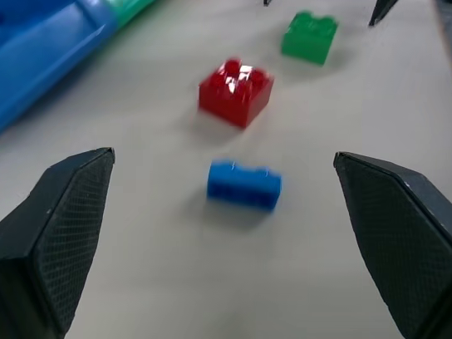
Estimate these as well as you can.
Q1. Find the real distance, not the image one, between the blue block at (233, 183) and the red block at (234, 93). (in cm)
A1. about 5.7 cm

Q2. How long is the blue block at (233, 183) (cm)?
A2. about 3.1 cm

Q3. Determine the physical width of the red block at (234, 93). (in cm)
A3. about 3.6 cm

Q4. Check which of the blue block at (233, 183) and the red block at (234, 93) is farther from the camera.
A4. the red block

